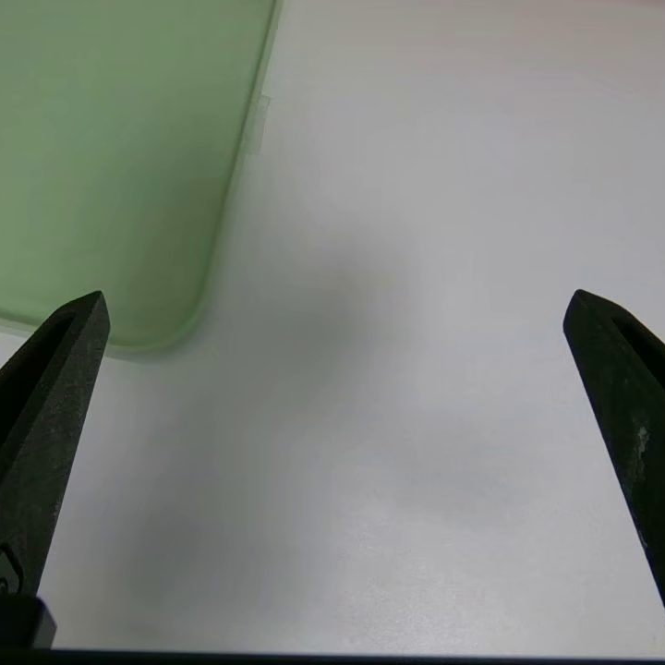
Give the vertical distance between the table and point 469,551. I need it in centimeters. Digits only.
0.0

